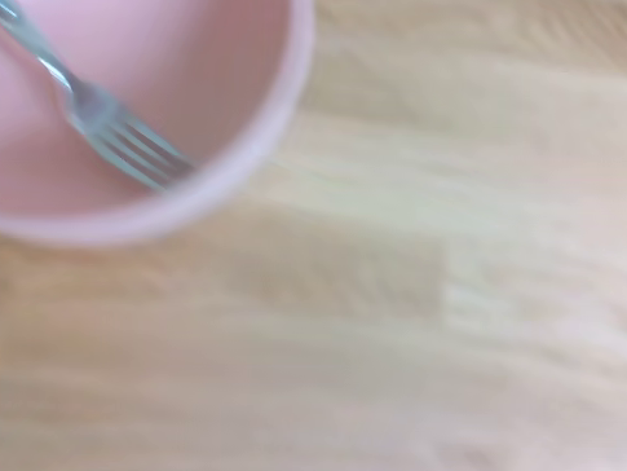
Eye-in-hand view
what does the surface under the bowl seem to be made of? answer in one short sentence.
it looks like it's made of light wood.
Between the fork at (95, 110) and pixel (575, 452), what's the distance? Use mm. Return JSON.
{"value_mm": 276}
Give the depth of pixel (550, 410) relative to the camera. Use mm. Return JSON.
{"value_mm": 361}
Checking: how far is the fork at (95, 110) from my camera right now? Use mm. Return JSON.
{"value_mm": 374}
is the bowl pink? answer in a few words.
yes, it's pink
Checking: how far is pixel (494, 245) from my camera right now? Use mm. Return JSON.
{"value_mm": 384}
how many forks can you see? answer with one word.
one
